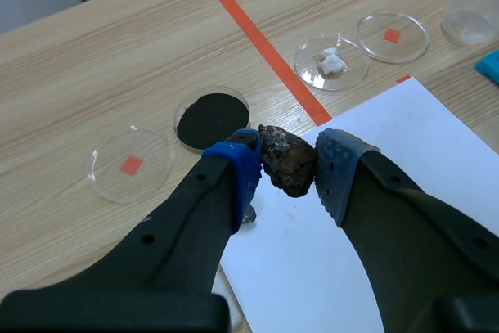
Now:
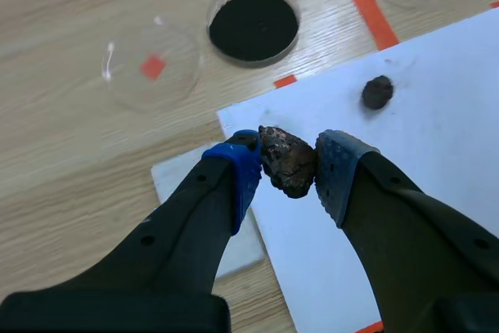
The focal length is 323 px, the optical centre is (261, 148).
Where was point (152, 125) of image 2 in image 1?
[133, 215]
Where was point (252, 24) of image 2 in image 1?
[212, 120]
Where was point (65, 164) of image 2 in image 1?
[54, 262]
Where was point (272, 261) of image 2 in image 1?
[250, 324]
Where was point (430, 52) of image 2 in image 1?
[358, 122]
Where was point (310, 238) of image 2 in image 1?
[282, 296]
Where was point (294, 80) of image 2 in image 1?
hidden
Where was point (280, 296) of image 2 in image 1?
out of view
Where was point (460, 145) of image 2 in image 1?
hidden
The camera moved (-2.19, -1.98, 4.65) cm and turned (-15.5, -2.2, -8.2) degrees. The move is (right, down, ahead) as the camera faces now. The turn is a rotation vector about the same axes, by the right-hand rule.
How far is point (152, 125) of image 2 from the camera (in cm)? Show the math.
Same point in image 1: (133, 215)
Lens distortion: small
Without the rotation = (133, 215) rotated by (15.5, 2.2, 8.2) degrees = (147, 109)
Shift in y = 109 − 125 = -16 px
Pixels from centre = 109 − 148 = -39 px
Depth = (focal length × move down − pixels from centre × move ahead) ÷ shift = (323 × (-1.98) − (-39) × 4.65) ÷ (-16) = (-639.54 − (-181.35)) ÷ (-16) = -458.19 ÷ (-16) = 28.6 cm
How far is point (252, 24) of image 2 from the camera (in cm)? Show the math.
Same point in image 1: (212, 120)
Lens distortion: small
Without the rotation = (212, 120) rotated by (15.5, 2.2, 8.2) degrees = (233, 22)
Shift in x = 233 − 252 = -19 px
Pixels from centre = 233 − 261 = -28 px
Depth = (focal length × move right − pixels from centre × move ahead) ÷ shift = (323 × (-2.19) − (-28) × 4.65) ÷ (-19) = (-707.37 − (-130.2)) ÷ (-19) = -577.17 ÷ (-19) = 30.4 cm
